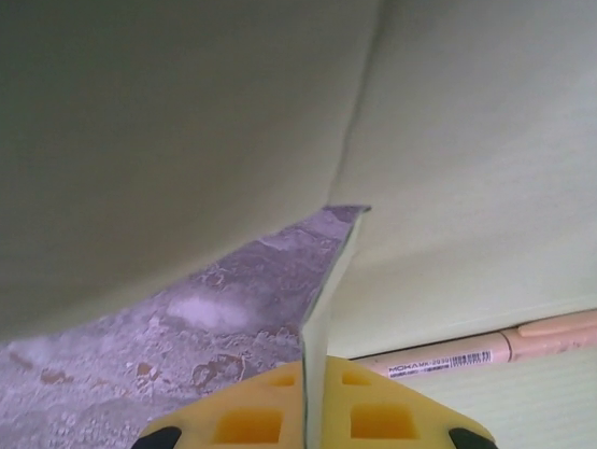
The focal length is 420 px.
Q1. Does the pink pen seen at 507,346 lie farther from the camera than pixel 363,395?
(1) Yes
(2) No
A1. 1

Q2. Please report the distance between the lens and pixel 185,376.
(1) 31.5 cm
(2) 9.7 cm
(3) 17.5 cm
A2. 3

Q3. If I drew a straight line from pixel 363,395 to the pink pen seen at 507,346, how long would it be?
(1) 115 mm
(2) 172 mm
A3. 1

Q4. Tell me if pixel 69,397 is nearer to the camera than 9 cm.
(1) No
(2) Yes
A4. 1

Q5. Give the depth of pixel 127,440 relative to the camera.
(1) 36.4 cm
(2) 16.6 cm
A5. 2

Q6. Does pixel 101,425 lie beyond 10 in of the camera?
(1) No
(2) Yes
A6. 1

